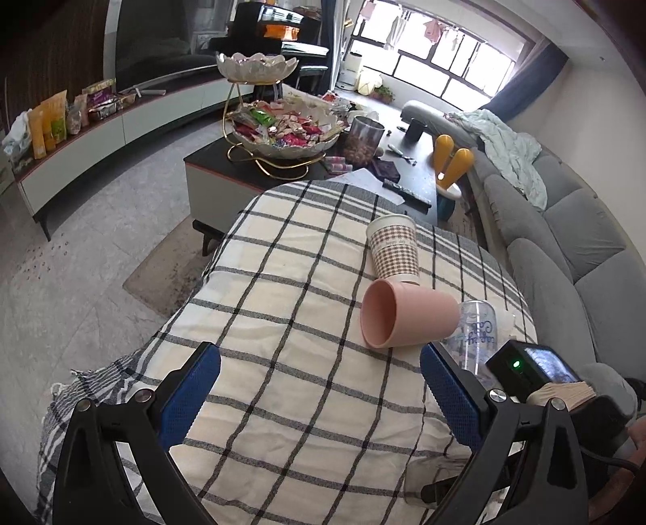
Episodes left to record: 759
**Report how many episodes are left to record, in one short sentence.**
There are 759 episodes left to record.

**State how much farther from the camera the cloth seen at 283,283 is than the pink cup seen at 404,315. A rough figure will do.**
64 mm

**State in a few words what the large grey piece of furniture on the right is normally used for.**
Sitting or lounging on

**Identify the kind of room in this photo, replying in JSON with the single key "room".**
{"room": "living room"}

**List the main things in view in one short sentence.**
In view are a pink cup, a patterned paper cup, a clear cup, a checked cloth, a tiered bowl of sweets, a grey sofa and a TV cabinet.

**Range to the checked paper cup seen at 394,246? A rough figure will do.**
297 mm

